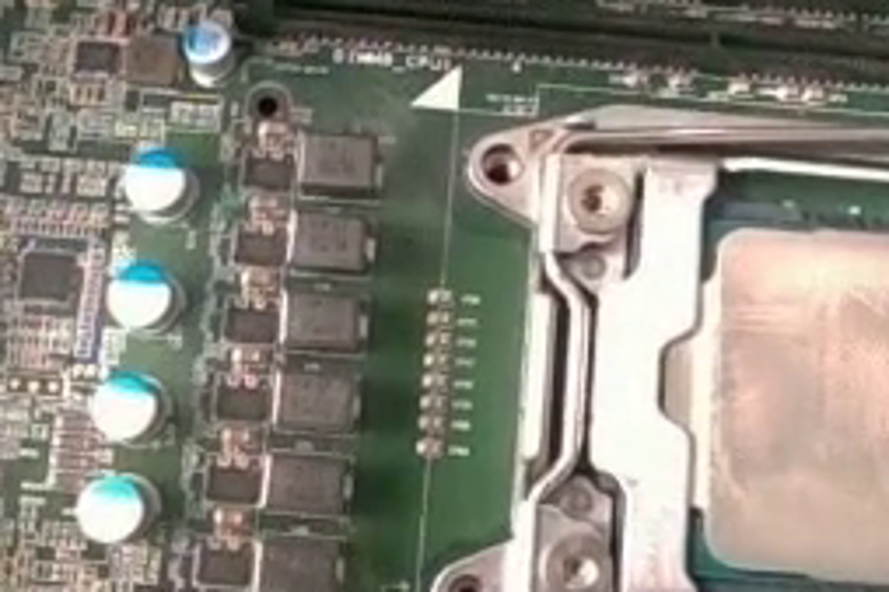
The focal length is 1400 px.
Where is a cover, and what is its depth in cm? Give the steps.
Location: (852, 404)
Endpoints: (855, 232), (855, 583)
Span in the image = 583 - 232 = 351 px
Actual span ≈ 4.3 cm
Depth = focal length · actual span / span in the image = 1400 · 4.3 / 351 = 17.2 cm
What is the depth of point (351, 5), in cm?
18.9
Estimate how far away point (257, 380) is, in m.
0.18
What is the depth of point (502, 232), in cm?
18.5
